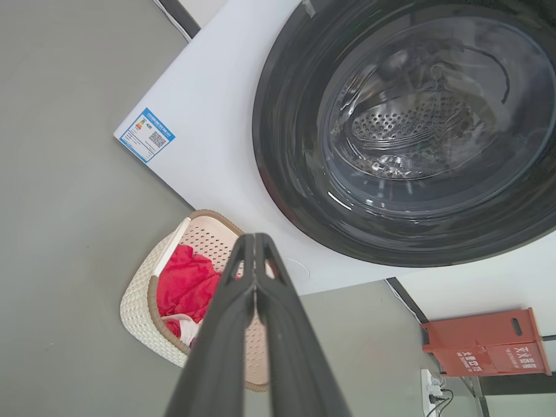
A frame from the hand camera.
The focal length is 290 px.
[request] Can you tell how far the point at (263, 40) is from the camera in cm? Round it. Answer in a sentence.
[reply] From the lens, the point at (263, 40) is about 37 centimetres away.
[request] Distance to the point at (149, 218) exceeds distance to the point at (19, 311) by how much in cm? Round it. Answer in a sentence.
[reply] The extra depth of the point at (149, 218) over the point at (19, 311) is 20 centimetres.
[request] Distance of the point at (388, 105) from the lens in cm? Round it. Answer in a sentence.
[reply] Judging by eye, the point at (388, 105) is 43 centimetres from the camera.
